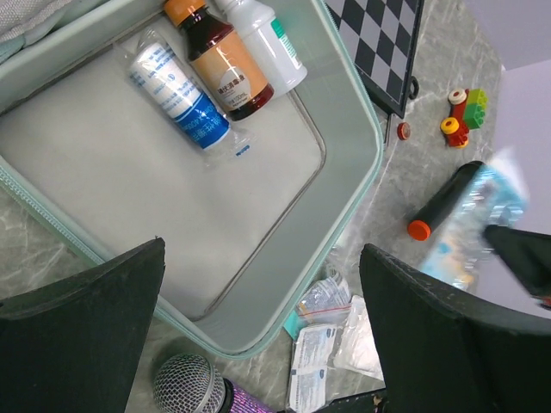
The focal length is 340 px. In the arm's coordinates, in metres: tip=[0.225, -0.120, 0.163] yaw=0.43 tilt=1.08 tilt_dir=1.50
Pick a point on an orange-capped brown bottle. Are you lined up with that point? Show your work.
Orange-capped brown bottle: at (219, 56)
Going straight down, the gripper lands at: (142, 231)
Gap right in the image ≈ 0.040 m
Gap up in the image ≈ 0.132 m
Image right, in the arm's axes = (cos(yaw), sin(yaw)) = (cos(0.43), sin(0.43)) = (0.909, 0.417)
Image up, in the arm's axes = (-sin(yaw), cos(yaw)) = (-0.417, 0.909)
Move = gap right × image right + gap up × image up = 0.040 × (0.909, 0.417) + 0.132 × (-0.417, 0.909) = (-0.019, 0.137) m
Target = tip + move = (0.225, -0.120) + (-0.019, 0.137) = (0.206, 0.017) m
Distance to move = √((-0.019)² + 0.137²) = 0.138 m
Lined up (within 0.02 m)? 0.138 ≥ 0.02, so no
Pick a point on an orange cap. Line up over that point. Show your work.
Orange cap: at (419, 231)
Going straight down, the gripper lands at: (142, 231)
Gap right in the image ≈ 0.411 m
Gap up in the image ≈ -0.013 m
Image right, in the arm's axes = (cos(yaw), sin(yaw)) = (cos(0.43), sin(0.43)) = (0.909, 0.417)
Image up, in the arm's axes = (-sin(yaw), cos(yaw)) = (-0.417, 0.909)
Move = gap right × image right + gap up × image up = 0.411 × (0.909, 0.417) + (-0.013) × (-0.417, 0.909) = (0.379, 0.160) m
Target = tip + move = (0.225, -0.120) + (0.379, 0.160) = (0.604, 0.040) m
Distance to move = √(0.379² + 0.160²) = 0.411 m
Lined up before the move (within 0.02 m)? 0.411 ≥ 0.02, so no
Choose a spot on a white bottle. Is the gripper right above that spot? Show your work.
White bottle: at (255, 21)
Going straight down, the gripper lands at: (142, 231)
Gap right in the image ≈ 0.071 m
Gap up in the image ≈ 0.170 m
Image right, in the arm's axes = (cos(yaw), sin(yaw)) = (cos(0.43), sin(0.43)) = (0.909, 0.417)
Image up, in the arm's axes = (-sin(yaw), cos(yaw)) = (-0.417, 0.909)
Move = gap right × image right + gap up × image up = 0.071 × (0.909, 0.417) + 0.170 × (-0.417, 0.909) = (-0.006, 0.184) m
Target = tip + move = (0.225, -0.120) + (-0.006, 0.184) = (0.219, 0.064) m
Distance to move = √((-0.006)² + 0.184²) = 0.184 m
Lined up (within 0.02 m)? 0.184 ≥ 0.02, so no
